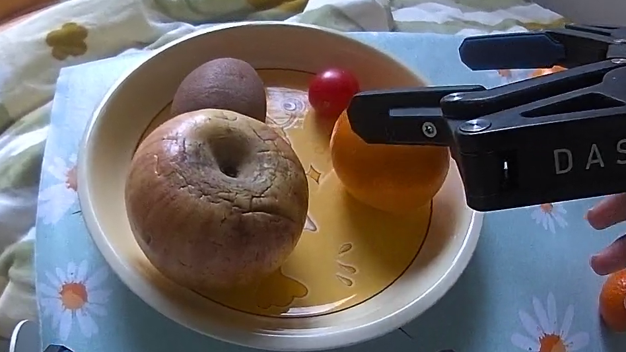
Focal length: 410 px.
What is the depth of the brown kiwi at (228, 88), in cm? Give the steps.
True size ≈ 4.4 cm
Edge pixels: (179, 85), (265, 91)
Size in the image = √((265 - 179)² + (91 - 85)²) = 86 px
Distance = focal length · true size / size in the image = 410 · 4.4 / 86 = 21.0 cm
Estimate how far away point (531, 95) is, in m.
0.09
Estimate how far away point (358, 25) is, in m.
0.49
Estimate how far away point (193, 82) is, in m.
0.20
